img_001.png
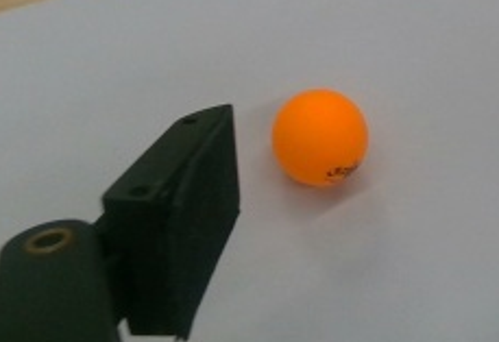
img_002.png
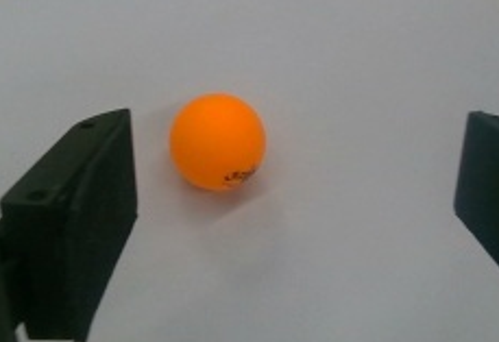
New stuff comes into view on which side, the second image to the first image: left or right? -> left
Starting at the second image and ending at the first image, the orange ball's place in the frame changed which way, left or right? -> right
